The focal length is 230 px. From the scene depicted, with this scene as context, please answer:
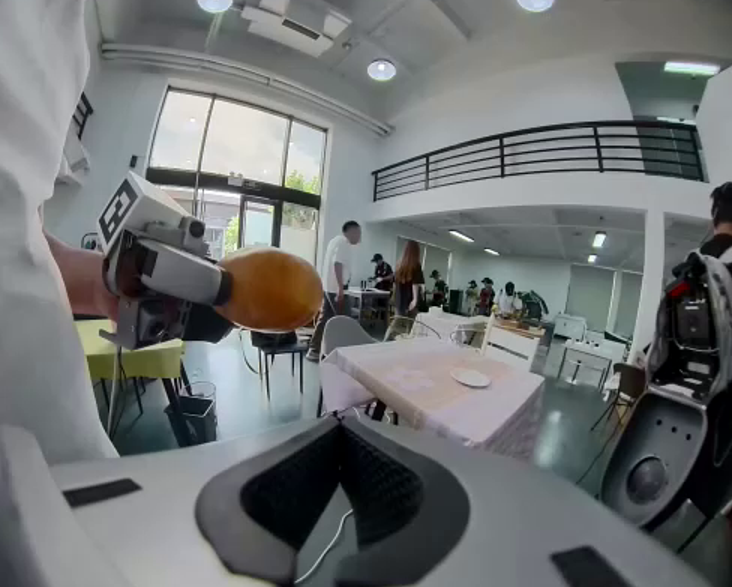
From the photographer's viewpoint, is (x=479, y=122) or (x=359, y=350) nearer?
(x=359, y=350)

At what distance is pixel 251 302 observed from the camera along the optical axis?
12.9 cm

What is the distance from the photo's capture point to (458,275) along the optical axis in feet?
26.352

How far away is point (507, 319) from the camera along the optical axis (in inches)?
154.25

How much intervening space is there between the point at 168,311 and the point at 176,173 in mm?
5059

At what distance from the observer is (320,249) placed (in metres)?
5.193

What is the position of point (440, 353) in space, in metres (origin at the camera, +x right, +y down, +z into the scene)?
(0.387, 0.306, 1.128)

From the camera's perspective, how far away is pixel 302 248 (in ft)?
16.790

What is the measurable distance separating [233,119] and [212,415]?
533.8 cm

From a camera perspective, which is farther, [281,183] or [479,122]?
[281,183]

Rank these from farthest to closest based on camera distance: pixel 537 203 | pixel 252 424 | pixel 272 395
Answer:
pixel 537 203, pixel 272 395, pixel 252 424

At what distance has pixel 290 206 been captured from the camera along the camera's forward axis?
4.791m

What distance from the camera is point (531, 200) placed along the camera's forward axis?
2916mm

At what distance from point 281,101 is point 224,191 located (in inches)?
93.40

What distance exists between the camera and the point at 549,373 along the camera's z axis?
2944mm

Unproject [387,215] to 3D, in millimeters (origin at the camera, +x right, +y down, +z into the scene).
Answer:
(523, -1839, 5240)

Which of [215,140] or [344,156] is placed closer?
[215,140]

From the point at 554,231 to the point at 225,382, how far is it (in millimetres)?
6144

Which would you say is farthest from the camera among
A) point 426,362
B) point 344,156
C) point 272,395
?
point 344,156

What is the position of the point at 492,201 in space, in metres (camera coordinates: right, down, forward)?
(2.080, -1.507, 3.390)

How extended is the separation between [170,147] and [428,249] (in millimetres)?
6863

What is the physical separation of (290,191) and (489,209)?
4.009 m

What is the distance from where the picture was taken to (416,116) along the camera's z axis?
4.624m
